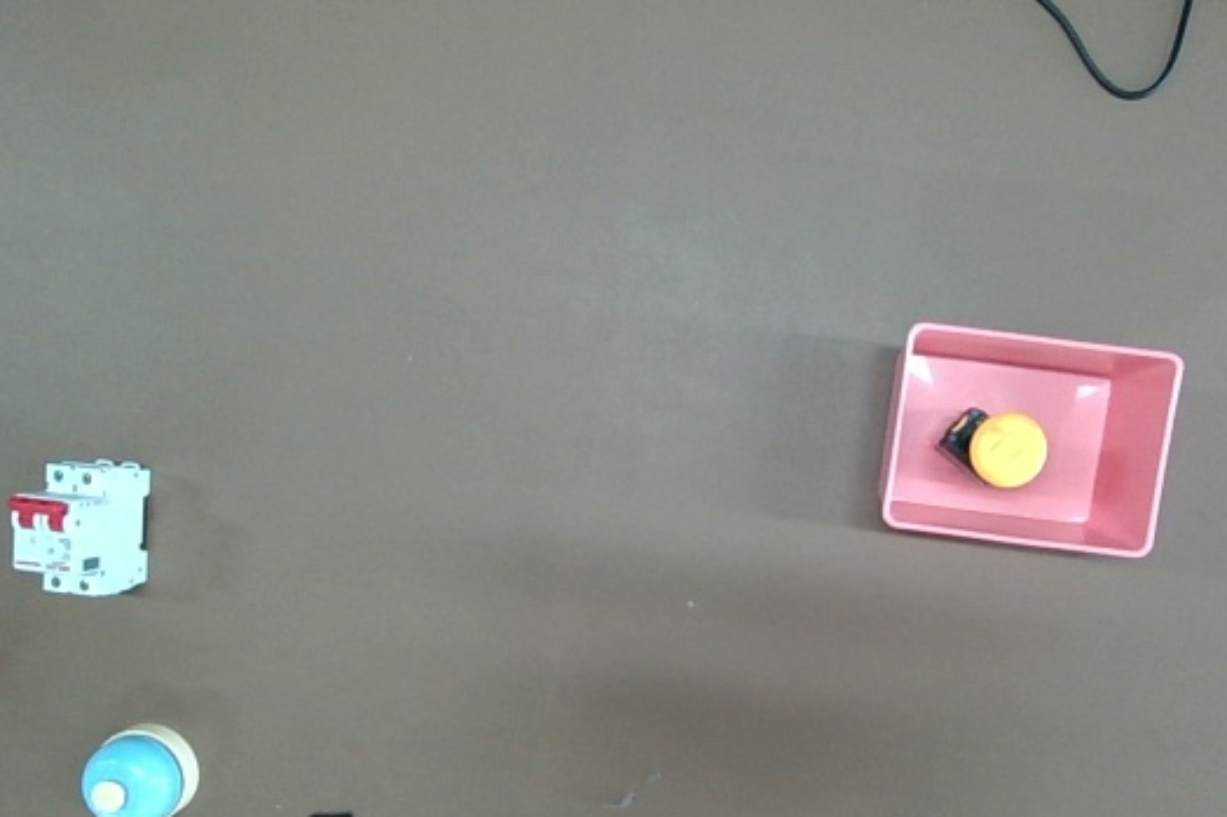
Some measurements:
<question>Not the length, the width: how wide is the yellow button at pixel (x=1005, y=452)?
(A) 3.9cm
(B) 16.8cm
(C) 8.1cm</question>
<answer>A</answer>
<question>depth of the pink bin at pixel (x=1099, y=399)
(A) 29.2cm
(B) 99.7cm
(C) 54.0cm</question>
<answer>C</answer>
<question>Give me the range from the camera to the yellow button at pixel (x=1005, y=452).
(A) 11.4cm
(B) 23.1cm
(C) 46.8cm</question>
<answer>C</answer>
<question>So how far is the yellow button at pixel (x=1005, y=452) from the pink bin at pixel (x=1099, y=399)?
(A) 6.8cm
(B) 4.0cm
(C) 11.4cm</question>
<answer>C</answer>
